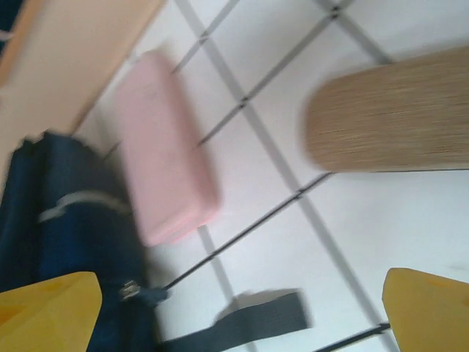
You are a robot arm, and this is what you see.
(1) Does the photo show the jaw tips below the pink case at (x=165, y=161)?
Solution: Yes.
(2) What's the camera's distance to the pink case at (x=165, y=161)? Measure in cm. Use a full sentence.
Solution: The pink case appears at a camera distance of 28.3 centimeters.
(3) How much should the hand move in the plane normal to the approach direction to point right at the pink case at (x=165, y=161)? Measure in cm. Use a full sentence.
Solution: To center the pink case at (x=165, y=161) on the tool axis, the gripper moves 7.0 centimeters left and 3.9 centimeters down.
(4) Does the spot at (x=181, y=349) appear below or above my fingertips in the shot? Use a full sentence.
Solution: In the shot, the spot at (x=181, y=349) is below the fingertips.
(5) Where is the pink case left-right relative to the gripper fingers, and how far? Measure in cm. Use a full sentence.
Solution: Measured sideways from the fingers, the position of the pink case is 7.0 centimeters left.
